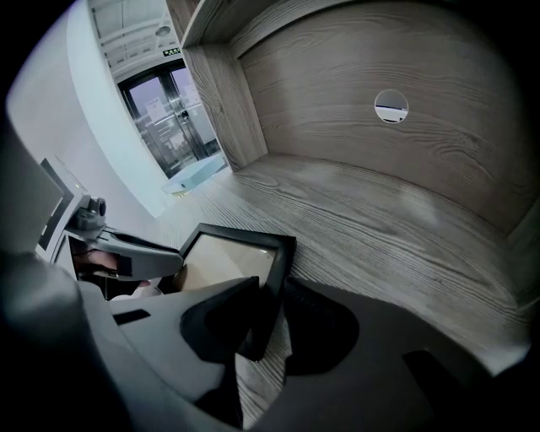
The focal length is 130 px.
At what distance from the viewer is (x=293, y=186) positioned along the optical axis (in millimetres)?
213

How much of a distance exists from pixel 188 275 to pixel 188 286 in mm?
16

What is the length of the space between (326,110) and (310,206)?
0.18 meters

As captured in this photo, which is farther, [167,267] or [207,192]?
[207,192]

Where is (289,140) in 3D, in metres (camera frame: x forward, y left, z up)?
(0.290, -0.042, 0.186)

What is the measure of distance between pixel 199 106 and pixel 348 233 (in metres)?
3.41

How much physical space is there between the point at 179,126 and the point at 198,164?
2.59 meters

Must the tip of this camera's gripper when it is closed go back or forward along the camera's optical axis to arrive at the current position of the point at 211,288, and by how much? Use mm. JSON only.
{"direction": "back", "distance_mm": 33}

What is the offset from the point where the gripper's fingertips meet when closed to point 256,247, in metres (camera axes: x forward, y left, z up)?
(0.033, 0.012, 0.016)

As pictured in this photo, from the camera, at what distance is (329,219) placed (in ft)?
0.48

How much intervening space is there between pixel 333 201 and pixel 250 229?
121 mm

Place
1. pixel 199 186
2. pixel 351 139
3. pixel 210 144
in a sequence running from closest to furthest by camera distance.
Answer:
pixel 351 139
pixel 199 186
pixel 210 144

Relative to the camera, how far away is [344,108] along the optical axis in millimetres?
159

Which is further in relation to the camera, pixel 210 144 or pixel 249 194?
pixel 210 144

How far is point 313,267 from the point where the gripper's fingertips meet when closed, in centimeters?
4.7

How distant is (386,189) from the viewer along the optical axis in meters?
0.15

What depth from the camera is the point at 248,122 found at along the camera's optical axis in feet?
0.95

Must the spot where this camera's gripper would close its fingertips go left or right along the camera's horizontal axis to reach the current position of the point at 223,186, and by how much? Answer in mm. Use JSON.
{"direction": "left", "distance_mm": 109}

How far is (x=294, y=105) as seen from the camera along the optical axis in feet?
0.71

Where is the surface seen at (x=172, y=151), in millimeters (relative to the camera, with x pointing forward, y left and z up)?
(2120, 2128, 1349)

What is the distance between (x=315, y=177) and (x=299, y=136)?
126 mm

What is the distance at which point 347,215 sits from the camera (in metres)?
0.14

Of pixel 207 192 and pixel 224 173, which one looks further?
pixel 224 173

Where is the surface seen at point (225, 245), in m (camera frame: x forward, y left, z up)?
(0.152, 0.059, -0.038)

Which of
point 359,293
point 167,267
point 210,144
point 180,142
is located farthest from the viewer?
point 210,144

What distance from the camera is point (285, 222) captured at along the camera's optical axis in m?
0.16

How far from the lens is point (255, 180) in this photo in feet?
0.86
